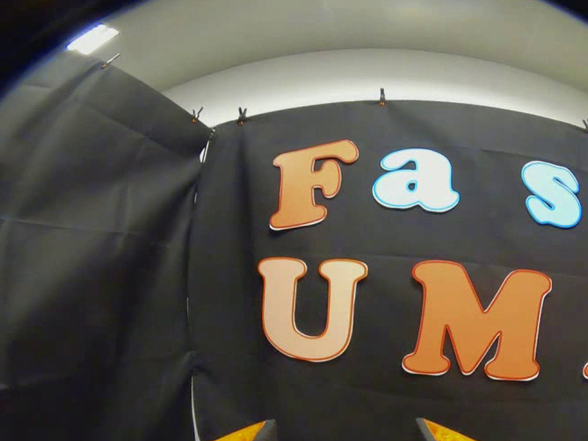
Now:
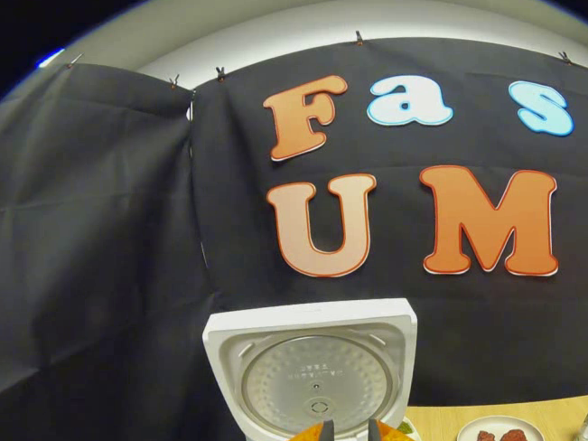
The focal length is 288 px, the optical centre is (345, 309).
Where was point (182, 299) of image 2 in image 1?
[158, 351]
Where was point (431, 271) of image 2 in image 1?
[408, 370]
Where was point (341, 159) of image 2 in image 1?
[338, 239]
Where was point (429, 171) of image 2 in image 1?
[423, 265]
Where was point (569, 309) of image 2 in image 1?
[545, 411]
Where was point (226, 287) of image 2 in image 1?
[204, 348]
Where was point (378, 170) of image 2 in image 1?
[372, 258]
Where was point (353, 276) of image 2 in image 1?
[331, 364]
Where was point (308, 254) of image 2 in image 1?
[289, 335]
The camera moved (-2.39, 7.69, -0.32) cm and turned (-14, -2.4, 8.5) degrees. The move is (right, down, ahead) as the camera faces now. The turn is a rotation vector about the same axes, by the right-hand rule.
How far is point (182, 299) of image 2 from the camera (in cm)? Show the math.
Same point in image 1: (158, 351)
Lens distortion: too large to triangulate
Estimated depth ≈ 80.3 cm
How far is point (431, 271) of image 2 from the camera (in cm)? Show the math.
Same point in image 1: (408, 370)
Lens distortion: too large to triangulate
Estimated depth ≈ 70.8 cm
